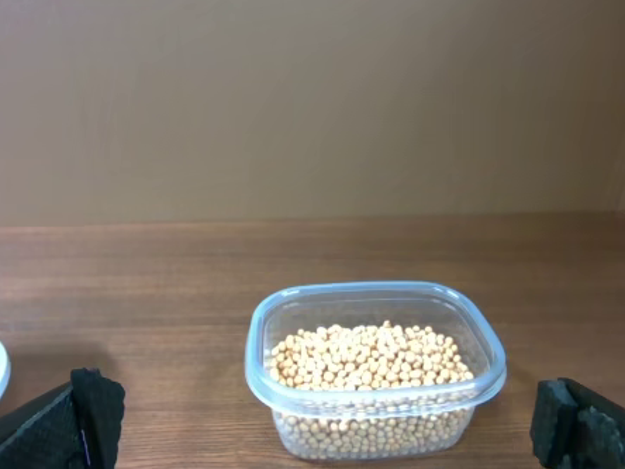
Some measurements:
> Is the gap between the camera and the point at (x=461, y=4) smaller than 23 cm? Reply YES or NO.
NO
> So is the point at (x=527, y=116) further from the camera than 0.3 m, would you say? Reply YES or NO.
YES
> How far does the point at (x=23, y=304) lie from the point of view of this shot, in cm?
Approximately 45 cm.
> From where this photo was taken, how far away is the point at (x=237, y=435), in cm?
The point at (x=237, y=435) sits about 31 cm away.
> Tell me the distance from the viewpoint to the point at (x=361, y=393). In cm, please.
Somewhere near 25 cm.
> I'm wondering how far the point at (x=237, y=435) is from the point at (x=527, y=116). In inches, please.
Close to 21 in.
